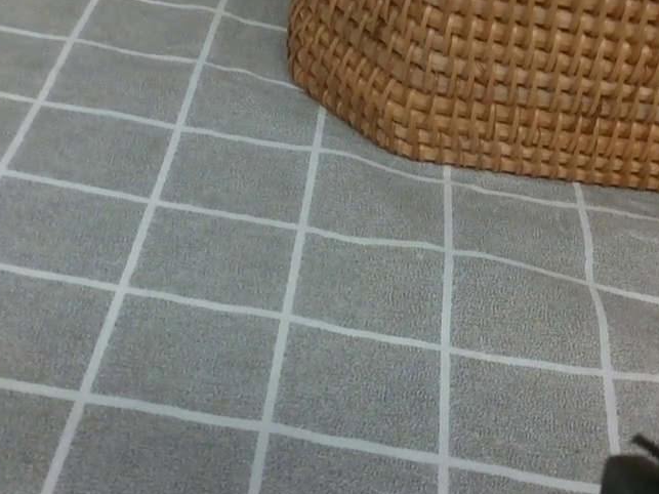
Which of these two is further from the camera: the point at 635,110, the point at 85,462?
point at 635,110

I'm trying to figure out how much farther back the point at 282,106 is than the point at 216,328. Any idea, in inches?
3.2

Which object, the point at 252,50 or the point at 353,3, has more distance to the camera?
point at 252,50

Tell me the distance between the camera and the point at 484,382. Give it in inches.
10.6

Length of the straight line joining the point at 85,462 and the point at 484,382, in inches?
4.5

